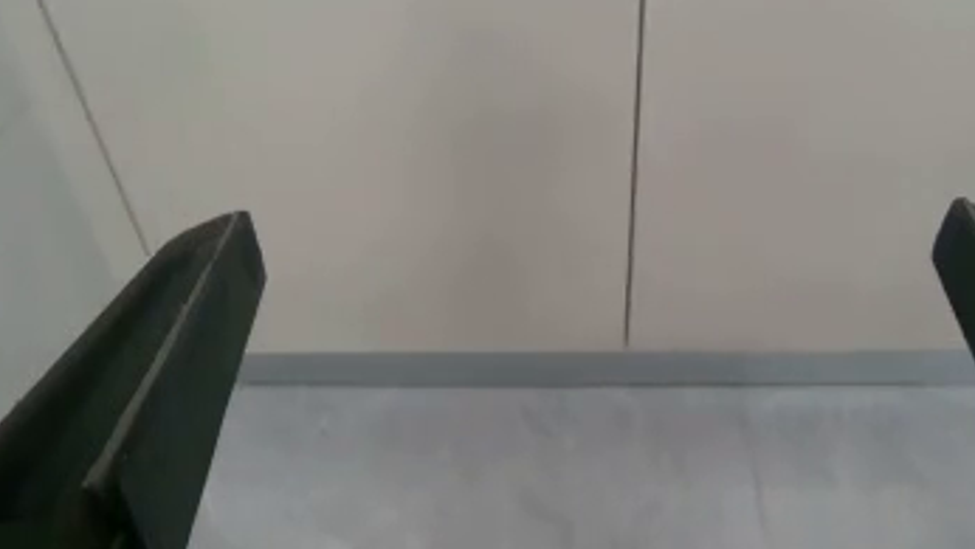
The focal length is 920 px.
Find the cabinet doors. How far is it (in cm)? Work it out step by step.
Location: (483, 43)
Edge pixels: (71, 54), (635, 54)
Size in the image = 635 - 71 = 564 px
Real size ≈ 34.7 cm
Distance from the camera = focal length * real size / size in the image = 920 * 34.7 / 564 = 56.6 cm
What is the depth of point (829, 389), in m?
0.840
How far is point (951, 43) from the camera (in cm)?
56.2
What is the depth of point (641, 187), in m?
0.636
